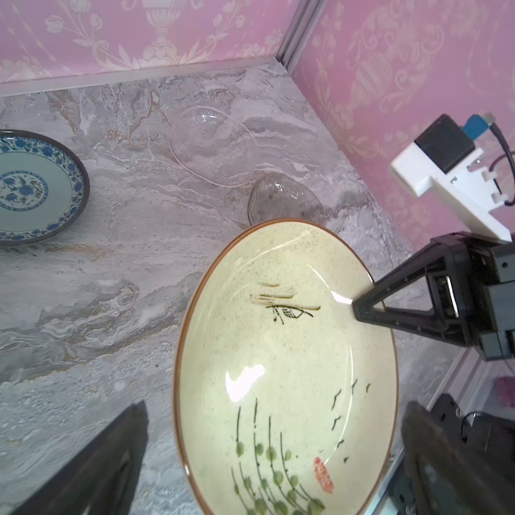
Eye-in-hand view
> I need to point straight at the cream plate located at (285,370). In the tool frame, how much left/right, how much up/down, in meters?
right: 0.007, then down: 0.068
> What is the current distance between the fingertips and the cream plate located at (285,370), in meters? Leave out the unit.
0.105
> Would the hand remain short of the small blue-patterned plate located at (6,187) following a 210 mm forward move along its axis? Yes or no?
yes
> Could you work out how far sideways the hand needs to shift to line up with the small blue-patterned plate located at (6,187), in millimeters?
left: 326
